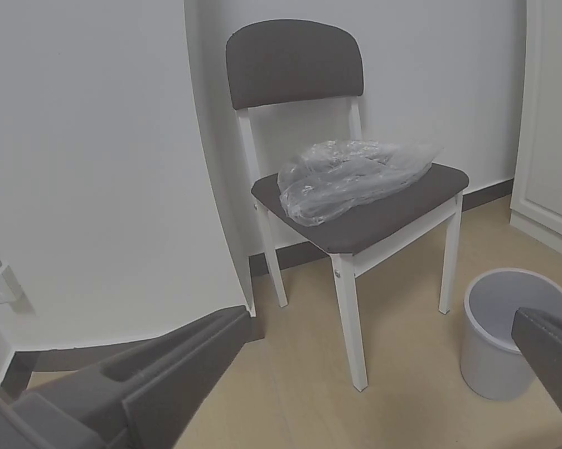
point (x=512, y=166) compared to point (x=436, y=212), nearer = point (x=436, y=212)
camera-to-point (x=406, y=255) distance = 101 centimeters
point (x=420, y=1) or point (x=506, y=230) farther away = point (x=506, y=230)
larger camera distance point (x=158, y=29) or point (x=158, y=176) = point (x=158, y=176)
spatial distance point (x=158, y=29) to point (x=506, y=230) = 133 centimeters
